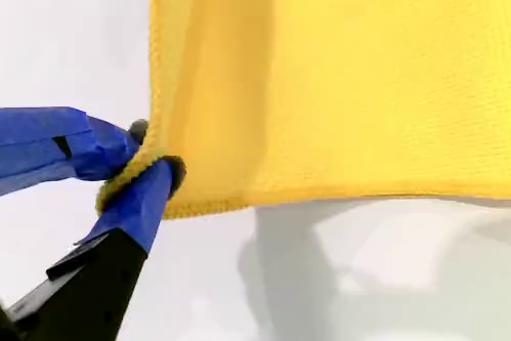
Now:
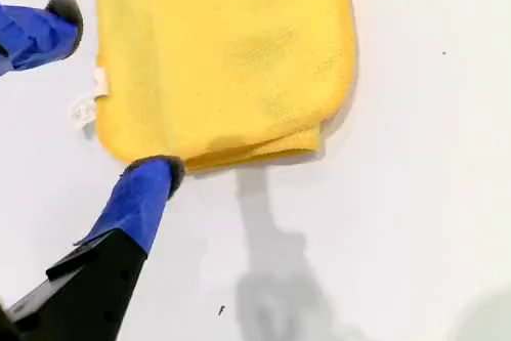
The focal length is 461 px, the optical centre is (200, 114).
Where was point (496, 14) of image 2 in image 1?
out of view
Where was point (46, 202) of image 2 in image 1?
hidden
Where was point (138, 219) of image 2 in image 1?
on the gripper
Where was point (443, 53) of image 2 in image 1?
out of view
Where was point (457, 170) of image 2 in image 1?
out of view
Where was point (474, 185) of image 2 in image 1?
out of view
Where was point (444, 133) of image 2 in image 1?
out of view
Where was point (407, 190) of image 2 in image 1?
out of view
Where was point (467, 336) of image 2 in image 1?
out of view
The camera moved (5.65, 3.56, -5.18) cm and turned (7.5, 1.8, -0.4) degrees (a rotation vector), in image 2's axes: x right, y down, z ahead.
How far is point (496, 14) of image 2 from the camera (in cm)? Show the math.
Same point in image 1: out of view, so can't triangulate
Estimated depth ≈ 17.5 cm
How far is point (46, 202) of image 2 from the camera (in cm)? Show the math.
Same point in image 1: hidden, so can't triangulate
Estimated depth ≈ 32.7 cm
